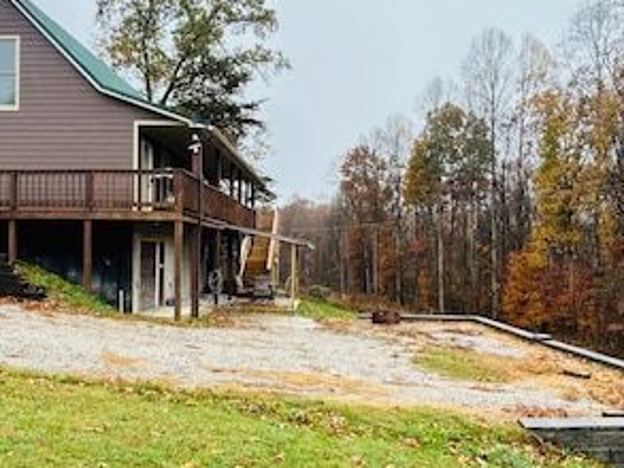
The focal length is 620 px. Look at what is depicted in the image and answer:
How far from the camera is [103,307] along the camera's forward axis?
43.9 feet

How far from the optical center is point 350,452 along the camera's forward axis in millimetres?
5376

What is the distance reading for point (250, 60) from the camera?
28897 millimetres

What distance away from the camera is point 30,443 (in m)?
4.33

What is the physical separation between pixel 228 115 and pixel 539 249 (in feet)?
49.8

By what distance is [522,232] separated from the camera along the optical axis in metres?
29.1

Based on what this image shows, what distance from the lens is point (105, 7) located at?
27.9 meters

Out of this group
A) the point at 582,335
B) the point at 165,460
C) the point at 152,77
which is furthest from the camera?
the point at 152,77

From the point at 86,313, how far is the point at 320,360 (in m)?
4.85

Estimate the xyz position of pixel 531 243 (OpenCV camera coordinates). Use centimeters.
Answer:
(916, 44, 2670)

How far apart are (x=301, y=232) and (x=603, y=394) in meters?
42.2

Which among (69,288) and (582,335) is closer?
(69,288)

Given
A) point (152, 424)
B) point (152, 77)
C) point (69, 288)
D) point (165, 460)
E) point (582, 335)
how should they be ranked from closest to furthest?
point (165, 460) < point (152, 424) < point (69, 288) < point (582, 335) < point (152, 77)

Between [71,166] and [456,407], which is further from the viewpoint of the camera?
[71,166]

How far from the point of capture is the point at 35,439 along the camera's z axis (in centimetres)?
442

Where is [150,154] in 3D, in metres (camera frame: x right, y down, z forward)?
(-4.45, -2.16, 16.92)

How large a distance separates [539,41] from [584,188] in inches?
336

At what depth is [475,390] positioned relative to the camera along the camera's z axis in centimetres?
879

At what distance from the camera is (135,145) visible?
49.7 ft

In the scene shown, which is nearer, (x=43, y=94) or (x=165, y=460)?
(x=165, y=460)

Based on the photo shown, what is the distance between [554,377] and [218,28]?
22770 mm

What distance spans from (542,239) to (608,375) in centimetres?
1534

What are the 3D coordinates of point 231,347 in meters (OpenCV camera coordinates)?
(-1.42, 1.98, 10.72)
